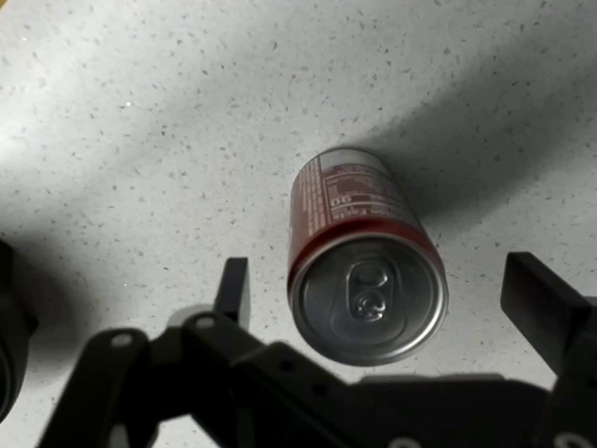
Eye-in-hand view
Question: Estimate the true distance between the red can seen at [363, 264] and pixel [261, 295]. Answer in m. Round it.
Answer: approx 0.13 m

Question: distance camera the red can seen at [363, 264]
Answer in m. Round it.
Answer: Roughly 0.16 m from the viewpoint.

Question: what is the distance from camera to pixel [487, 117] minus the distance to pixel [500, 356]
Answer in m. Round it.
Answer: -0.06 m.

